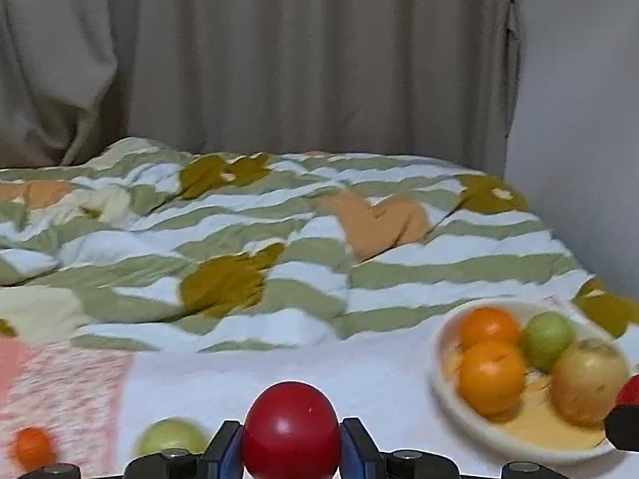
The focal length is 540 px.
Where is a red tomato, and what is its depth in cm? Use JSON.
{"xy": [290, 445], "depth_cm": 13.7}
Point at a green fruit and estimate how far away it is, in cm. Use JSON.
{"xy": [548, 332], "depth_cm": 43.7}
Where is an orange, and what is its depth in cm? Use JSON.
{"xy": [492, 370], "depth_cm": 39.2}
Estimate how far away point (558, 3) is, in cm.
104.3
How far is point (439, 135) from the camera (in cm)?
155.4
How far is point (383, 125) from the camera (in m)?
1.506
